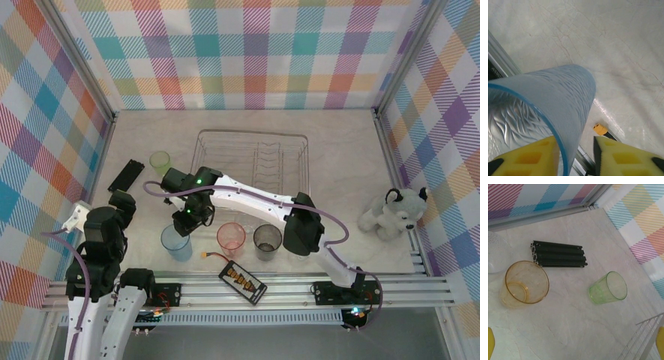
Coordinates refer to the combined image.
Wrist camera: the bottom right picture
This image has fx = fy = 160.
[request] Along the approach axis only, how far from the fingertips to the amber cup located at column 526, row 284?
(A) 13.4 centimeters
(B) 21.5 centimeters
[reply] (B) 21.5 centimeters
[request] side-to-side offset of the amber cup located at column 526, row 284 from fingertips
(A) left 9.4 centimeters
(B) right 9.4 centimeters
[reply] (A) left 9.4 centimeters
